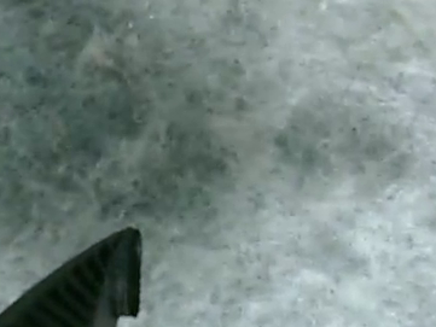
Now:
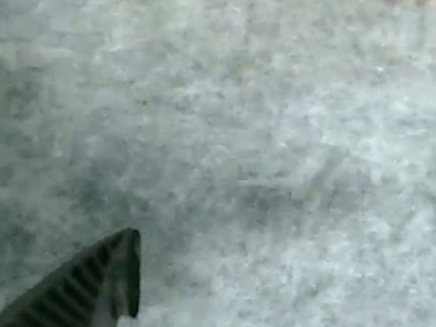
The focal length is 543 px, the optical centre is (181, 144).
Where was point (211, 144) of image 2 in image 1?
[414, 130]
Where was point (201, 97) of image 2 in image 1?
[415, 78]
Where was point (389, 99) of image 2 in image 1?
out of view
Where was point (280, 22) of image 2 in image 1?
out of view
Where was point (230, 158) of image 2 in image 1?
[427, 149]
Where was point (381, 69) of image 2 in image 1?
out of view
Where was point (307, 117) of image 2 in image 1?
out of view
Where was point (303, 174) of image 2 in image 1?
out of view
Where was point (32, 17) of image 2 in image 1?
out of view
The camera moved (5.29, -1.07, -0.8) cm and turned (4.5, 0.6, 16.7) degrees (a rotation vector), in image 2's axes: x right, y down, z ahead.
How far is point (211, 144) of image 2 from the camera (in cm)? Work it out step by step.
Match in image 1: (414, 130)
Lens distortion: small
With the camera's turn undone = (414, 130) rotated by (-4.5, -0.6, -16.7) degrees = (399, 107)
Parallax in x = 399 - 211 = 188 px
Pixels from centre = 399 - 181 = 218 px
Depth = (focal length * move right - pixels from centre * move ahead) / parallax = (543 * 5.29 - 218 * (-0.8)) / 188 = (2872.47 - (-174.4)) / 188 = 3046.87 / 188 = 16.2 cm
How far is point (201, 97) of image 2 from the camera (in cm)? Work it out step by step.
Match in image 1: (415, 78)
Lens distortion: small
With the camera's turn undone = (415, 78) rotated by (-4.5, -0.6, -16.7) degrees = (384, 58)
Parallax in x = 384 - 201 = 183 px
Pixels from centre = 384 - 181 = 203 px
Depth = (focal length * move right - pixels from centre * move ahead) / parallax = (543 * 5.29 - 203 * (-0.8)) / 183 = (2872.47 - (-162.4)) / 183 = 3034.87 / 183 = 16.6 cm
